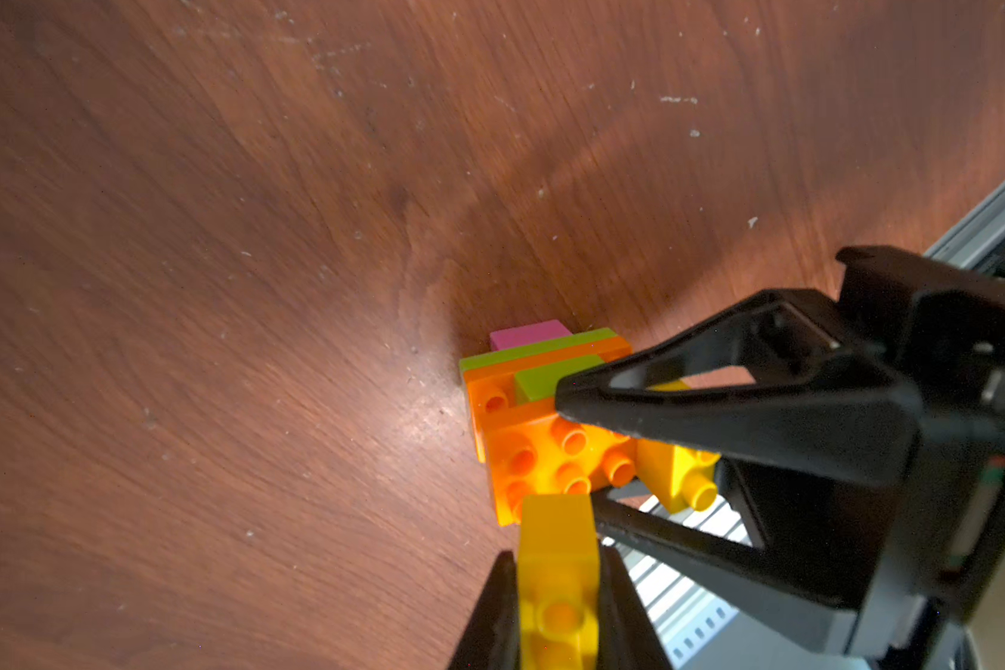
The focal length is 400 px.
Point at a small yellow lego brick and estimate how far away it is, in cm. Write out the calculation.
Position in the image: (558, 556)
Edge pixels: (518, 587), (598, 587)
Span in the image = 598 − 518 = 80 px
True span ≈ 1.4 cm
Depth = focal length × true span ÷ span in the image = 400 × 1.4 ÷ 80 = 7.0 cm
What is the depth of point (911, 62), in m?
0.21
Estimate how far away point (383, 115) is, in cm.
13.4
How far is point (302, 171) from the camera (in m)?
0.13
